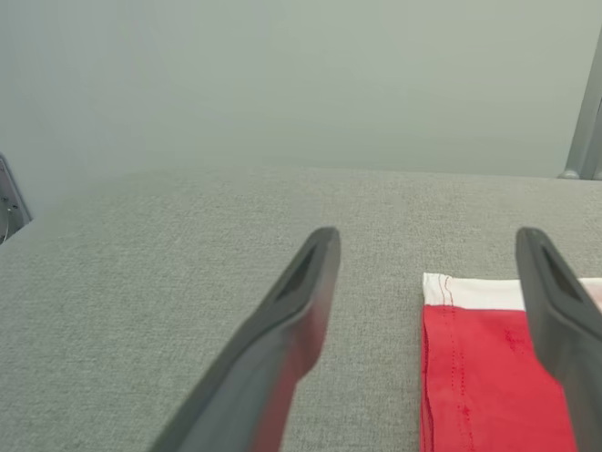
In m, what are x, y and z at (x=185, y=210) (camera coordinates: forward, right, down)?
(0.392, -0.091, -0.012)

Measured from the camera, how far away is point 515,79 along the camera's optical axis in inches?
23.80

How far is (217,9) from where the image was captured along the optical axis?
64.5 cm

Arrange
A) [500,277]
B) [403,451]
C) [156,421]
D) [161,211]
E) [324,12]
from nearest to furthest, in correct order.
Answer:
1. [403,451]
2. [156,421]
3. [500,277]
4. [161,211]
5. [324,12]

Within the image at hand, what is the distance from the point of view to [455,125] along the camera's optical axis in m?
0.663

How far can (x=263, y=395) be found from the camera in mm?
73

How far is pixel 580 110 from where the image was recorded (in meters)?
0.607

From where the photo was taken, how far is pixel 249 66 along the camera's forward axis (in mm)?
681

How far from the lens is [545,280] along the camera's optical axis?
77 millimetres

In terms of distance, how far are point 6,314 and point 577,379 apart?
1.094ft

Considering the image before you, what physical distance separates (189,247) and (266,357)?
275 mm

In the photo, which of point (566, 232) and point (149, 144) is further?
point (149, 144)

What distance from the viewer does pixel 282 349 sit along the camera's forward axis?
80mm

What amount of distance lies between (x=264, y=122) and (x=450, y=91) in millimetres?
294

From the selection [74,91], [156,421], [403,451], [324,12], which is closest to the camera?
[403,451]

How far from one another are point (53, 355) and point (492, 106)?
0.610 metres

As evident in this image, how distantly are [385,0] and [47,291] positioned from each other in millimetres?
515

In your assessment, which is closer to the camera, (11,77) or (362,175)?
(362,175)

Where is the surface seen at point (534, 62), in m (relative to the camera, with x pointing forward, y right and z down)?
(0.586, 0.336, -0.241)

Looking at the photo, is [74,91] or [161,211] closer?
[161,211]

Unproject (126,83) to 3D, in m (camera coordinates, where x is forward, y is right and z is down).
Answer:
(0.737, -0.257, -0.216)

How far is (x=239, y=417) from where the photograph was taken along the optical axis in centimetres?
6.9

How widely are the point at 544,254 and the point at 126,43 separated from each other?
0.736 meters
